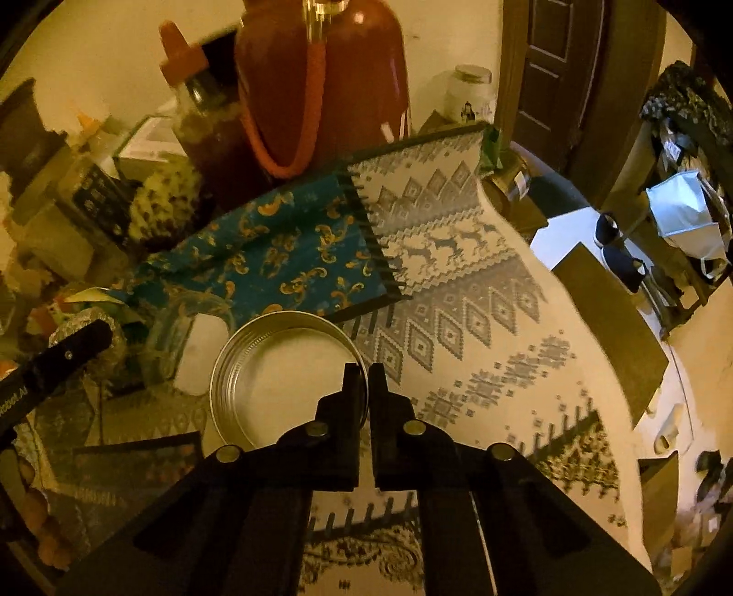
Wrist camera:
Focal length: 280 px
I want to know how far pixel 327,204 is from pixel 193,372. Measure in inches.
approx 5.1 inches

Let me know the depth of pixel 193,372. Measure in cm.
Depth: 14.9 centimeters.

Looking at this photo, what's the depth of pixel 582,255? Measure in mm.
415 millimeters.

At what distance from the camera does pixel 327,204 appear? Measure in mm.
150 millimeters or so.

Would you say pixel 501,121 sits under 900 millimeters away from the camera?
Yes.

